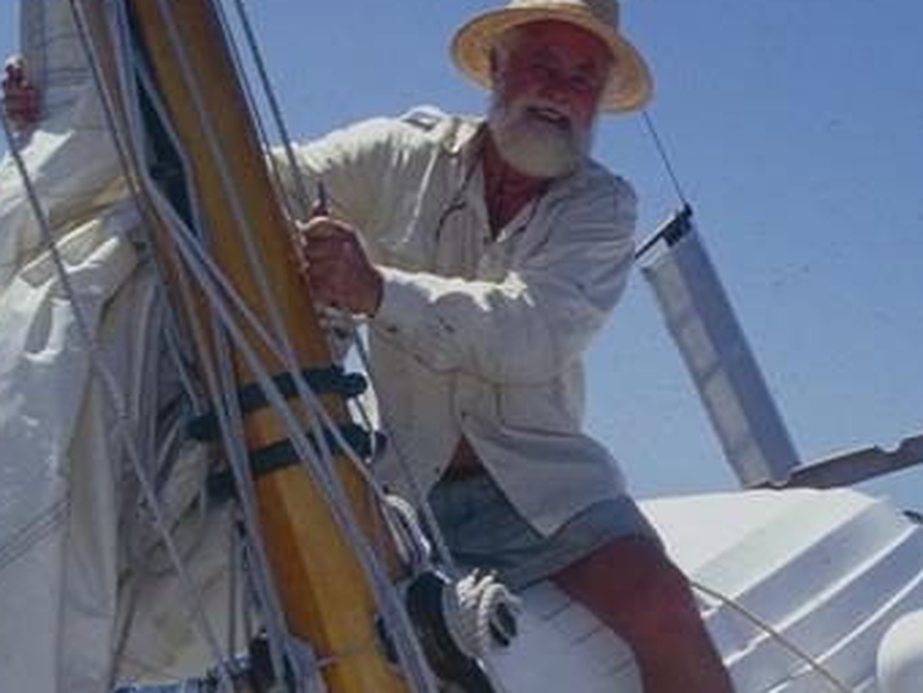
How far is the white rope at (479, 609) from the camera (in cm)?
250.2
